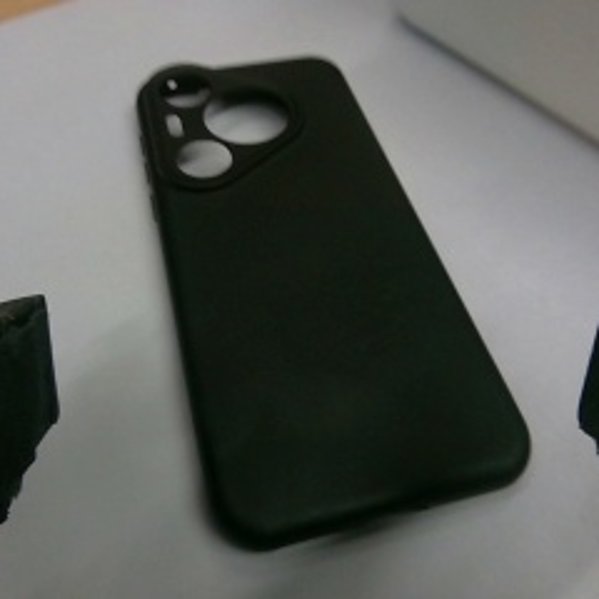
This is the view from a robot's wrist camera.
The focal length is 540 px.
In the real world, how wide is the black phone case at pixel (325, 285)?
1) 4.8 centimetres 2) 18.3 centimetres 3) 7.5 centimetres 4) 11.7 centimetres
3) 7.5 centimetres
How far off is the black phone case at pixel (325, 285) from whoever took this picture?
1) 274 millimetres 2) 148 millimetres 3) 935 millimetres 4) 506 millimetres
2) 148 millimetres
